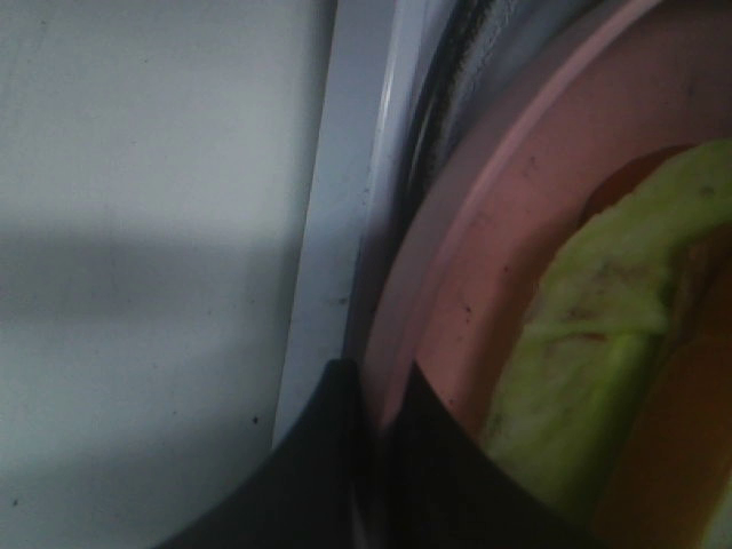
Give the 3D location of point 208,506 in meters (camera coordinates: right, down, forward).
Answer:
(-0.048, 0.077, 0.174)

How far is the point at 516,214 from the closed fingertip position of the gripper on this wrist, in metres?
0.05

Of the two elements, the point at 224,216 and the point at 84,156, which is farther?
the point at 224,216

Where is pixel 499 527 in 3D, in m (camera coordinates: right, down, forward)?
(0.014, 0.030, 0.063)

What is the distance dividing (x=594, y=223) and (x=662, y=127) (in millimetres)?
31

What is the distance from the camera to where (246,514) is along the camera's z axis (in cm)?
6.6

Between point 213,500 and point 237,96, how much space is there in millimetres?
120

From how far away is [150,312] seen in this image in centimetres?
15.6

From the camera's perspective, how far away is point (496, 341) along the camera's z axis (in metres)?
0.14

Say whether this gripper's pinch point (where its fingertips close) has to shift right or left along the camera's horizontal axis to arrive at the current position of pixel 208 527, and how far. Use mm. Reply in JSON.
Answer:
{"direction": "left", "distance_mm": 17}

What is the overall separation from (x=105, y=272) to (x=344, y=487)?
0.10 meters

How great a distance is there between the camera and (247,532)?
0.202 feet

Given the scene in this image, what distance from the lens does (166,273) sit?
0.513 feet

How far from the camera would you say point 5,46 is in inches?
5.09

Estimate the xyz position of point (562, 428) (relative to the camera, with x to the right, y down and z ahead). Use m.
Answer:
(0.046, 0.041, 0.135)

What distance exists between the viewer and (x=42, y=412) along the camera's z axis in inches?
5.73

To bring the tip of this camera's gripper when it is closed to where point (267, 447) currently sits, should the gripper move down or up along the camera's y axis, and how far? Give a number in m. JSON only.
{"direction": "down", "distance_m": 0.031}

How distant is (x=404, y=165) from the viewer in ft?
0.43

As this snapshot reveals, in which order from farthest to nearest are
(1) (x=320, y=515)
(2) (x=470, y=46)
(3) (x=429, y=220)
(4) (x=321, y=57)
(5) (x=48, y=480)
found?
(4) (x=321, y=57) → (5) (x=48, y=480) → (2) (x=470, y=46) → (3) (x=429, y=220) → (1) (x=320, y=515)

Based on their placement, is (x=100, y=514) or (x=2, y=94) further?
(x=100, y=514)

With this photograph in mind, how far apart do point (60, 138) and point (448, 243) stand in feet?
0.33

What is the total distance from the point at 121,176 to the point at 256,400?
78 millimetres

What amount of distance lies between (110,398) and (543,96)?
0.13 metres

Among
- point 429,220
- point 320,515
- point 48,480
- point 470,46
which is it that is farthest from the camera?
point 48,480

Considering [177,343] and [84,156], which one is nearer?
[84,156]

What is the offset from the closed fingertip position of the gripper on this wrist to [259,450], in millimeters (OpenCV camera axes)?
(-34, 31, 61)

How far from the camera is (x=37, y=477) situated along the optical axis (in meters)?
0.15
